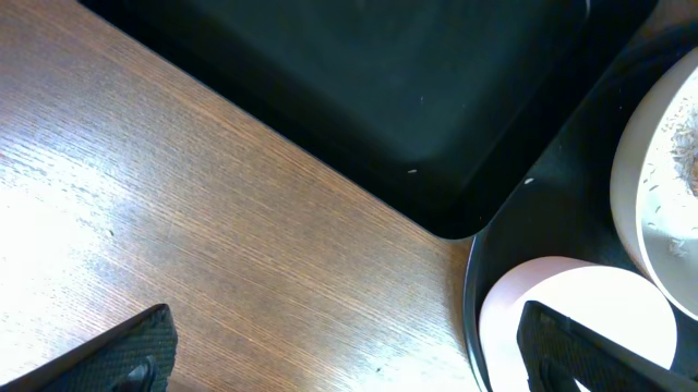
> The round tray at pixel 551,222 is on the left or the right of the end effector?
right
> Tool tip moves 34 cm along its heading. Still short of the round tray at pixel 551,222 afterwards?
No
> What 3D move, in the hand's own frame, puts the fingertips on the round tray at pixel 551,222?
14.5 cm to the right; 5.6 cm down; 15.0 cm forward
